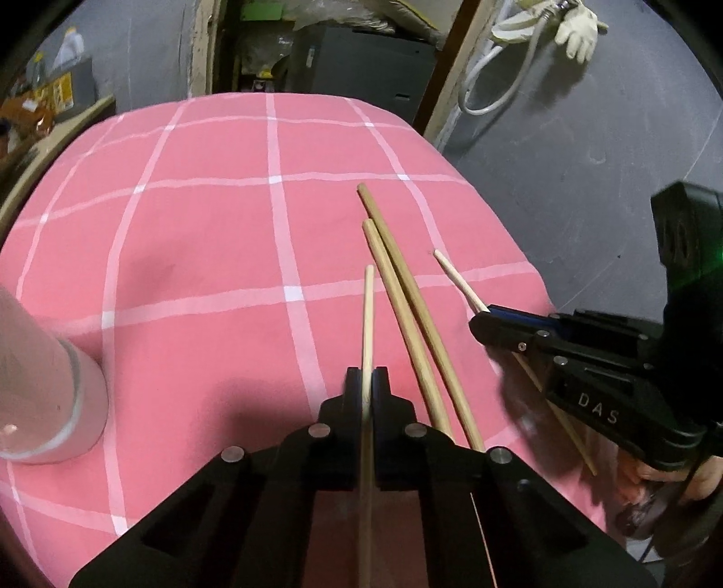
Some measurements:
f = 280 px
Ranking point (218, 392) and point (284, 88) by depth, the farther comes out as point (284, 88).
Seen from the camera, point (304, 357) lies at a depth of 12.3 centimeters.
Between point (440, 359) and point (299, 159), the one closer to the camera is point (440, 359).
The distance from the camera to point (246, 408) comes out to 10.4 centimeters.
In camera coordinates, point (373, 248) has a depth of 16.7 centimeters.
The real-world distance between point (373, 248) and point (218, 392) is approximately 11.8 centimeters.
A straight line from point (440, 359) to point (246, 408) would be 9.5 centimeters long.
